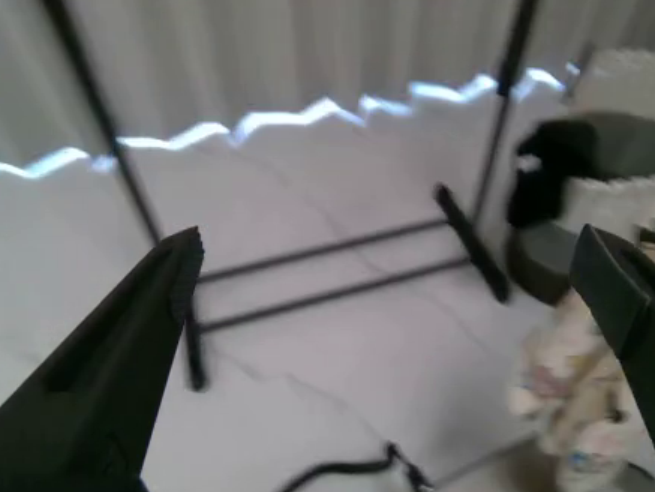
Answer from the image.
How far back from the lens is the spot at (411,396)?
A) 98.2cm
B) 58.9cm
A
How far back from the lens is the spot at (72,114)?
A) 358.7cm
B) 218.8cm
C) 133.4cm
C
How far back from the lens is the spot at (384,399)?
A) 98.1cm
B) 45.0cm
A
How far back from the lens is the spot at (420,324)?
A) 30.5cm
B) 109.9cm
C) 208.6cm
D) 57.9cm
B
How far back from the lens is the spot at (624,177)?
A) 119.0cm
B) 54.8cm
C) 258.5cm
A
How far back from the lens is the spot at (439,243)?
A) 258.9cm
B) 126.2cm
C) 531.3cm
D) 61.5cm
B
